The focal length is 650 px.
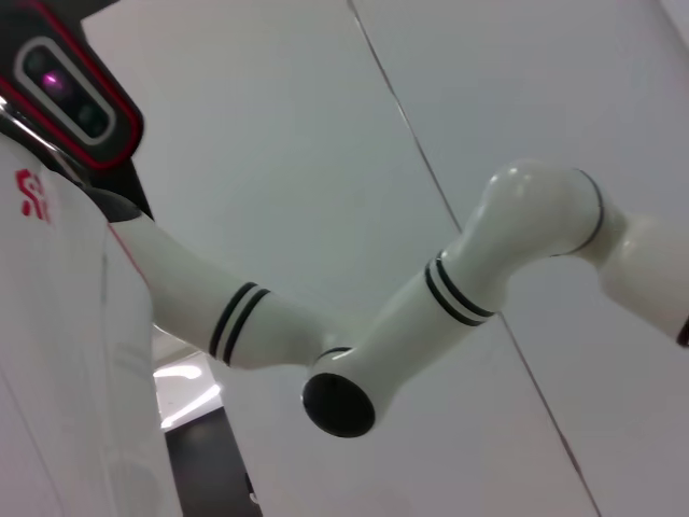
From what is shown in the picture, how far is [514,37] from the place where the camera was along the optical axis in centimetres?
92.1

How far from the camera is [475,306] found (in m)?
0.507

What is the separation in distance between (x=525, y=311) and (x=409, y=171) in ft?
0.827

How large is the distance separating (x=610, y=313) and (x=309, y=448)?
1.457 ft

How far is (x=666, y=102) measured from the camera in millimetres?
888

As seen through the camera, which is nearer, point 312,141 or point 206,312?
point 206,312

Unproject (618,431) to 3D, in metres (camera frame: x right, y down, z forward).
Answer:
(0.345, 0.222, 0.852)

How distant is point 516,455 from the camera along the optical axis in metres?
0.866

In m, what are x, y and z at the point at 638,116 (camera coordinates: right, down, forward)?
(0.389, -0.194, 0.893)

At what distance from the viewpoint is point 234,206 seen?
96.1 centimetres

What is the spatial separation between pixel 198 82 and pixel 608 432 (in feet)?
2.493

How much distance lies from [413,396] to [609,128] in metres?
0.453

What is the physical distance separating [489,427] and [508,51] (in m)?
0.519

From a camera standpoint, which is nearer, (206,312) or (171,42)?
(206,312)

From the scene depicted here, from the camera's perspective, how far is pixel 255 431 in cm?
91.1

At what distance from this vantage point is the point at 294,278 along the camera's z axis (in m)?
0.934

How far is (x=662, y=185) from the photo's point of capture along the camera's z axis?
878 mm

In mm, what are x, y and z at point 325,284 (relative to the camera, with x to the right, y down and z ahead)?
(-37, 35, 926)

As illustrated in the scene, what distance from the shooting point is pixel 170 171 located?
0.982 m

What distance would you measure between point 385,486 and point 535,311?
31.0cm

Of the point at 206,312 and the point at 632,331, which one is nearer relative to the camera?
the point at 206,312
